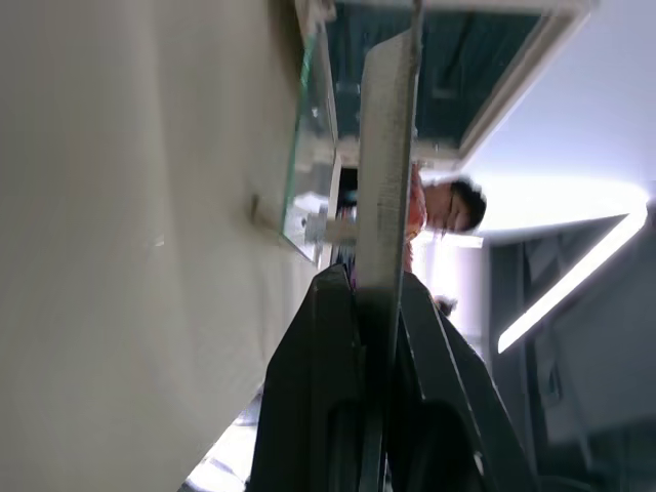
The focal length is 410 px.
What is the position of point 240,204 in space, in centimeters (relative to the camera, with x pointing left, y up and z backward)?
(5.2, 2.5, -24.1)

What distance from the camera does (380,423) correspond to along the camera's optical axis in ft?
0.213

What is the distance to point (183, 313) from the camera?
0.193 meters

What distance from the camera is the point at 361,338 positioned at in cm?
7.0

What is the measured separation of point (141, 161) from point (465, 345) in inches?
5.18

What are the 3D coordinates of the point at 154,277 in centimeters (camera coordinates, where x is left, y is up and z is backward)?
(7.1, -1.3, -16.6)

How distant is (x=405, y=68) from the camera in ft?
0.216

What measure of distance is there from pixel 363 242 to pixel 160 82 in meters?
0.120

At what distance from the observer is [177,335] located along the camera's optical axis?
0.624 ft

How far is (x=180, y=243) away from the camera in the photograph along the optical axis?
18.3cm

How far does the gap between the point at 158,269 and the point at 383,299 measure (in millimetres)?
130

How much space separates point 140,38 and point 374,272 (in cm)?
12.3

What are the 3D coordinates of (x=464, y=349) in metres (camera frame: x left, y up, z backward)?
(-0.022, -0.016, -0.063)

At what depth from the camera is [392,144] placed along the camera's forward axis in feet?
0.220

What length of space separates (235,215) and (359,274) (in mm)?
176

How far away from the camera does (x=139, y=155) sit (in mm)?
146

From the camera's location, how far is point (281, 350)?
6.5cm
